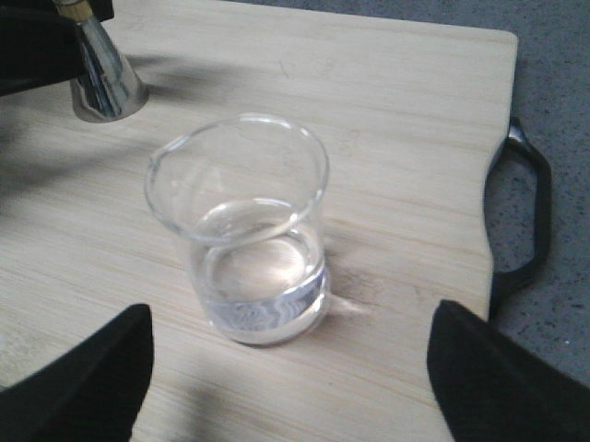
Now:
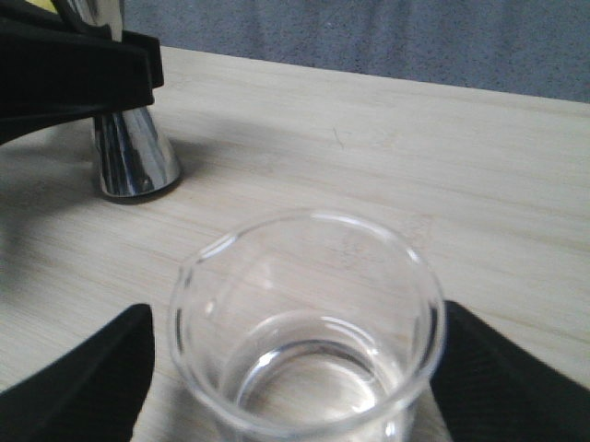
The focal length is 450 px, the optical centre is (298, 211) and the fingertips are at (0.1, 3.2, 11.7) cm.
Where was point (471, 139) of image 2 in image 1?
[397, 66]
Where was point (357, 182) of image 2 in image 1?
[298, 107]
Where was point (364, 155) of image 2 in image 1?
[305, 83]
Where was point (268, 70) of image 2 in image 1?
[219, 8]
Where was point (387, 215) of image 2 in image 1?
[322, 132]
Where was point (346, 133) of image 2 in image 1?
[290, 64]
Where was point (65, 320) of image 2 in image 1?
[61, 226]
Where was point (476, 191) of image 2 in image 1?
[396, 109]
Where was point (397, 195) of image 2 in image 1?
[332, 115]
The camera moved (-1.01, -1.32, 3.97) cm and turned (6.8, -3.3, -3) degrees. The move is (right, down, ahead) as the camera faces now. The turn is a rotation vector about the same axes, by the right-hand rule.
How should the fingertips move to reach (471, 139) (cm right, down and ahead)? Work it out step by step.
In image 1: (397, 66)
Lens distortion: small
Corrected for the turn = (397, 66) rotated by (-6.8, 3.3, 3) degrees = (427, 127)
Disparity in x = 427 - 471 = -44 px
Pixels from centre = 427 - 298 = 129 px
Depth = (focal length * move right - pixels from centre * move ahead) / disparity = (450 * (-1.01) - 129 * 3.97) / (-44) = (-454.5 - 512.13) / (-44) = -966.63 / (-44) = 22.0 cm
Right of the camera = (x - centre x) * depth / focal length = (471 - 298) * 22.0 / 450 = 8.5 cm
Down from the camera = (y - centre y) * depth / focal length = (139 - 211) * 22.0 / 450 = -3.5 cm
Offset = (right, down, depth) - fingertips = (8.5, -3.5, 22.0) - (0.1, 3.2, 11.7) = (8.4, -6.7, 10.3) cm
Is that point where the fingertips would close? no
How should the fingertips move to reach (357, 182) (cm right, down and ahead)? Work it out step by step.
In image 1: (298, 107)
Lens distortion: small
Corrected for the turn = (298, 107) rotated by (-6.8, 3.3, 3) degrees = (328, 163)
Disparity in x = 328 - 357 = -29 px
Pixels from centre = 328 - 298 = 30 px
Depth = (focal length * move right - pixels from centre * move ahead) / disparity = (450 * (-1.01) - 30 * 3.97) / (-29) = (-454.5 - 119.1) / (-29) = -573.6 / (-29) = 19.8 cm
Right of the camera = (x - centre x) * depth / focal length = (357 - 298) * 19.8 / 450 = 2.6 cm
Down from the camera = (y - centre y) * depth / focal length = (182 - 211) * 19.8 / 450 = -1.3 cm
Offset = (right, down, depth) - fingertips = (2.6, -1.3, 19.8) - (0.1, 3.2, 11.7) = (2.5, -4.5, 8.1) cm
Is that point where the fingertips would close? no
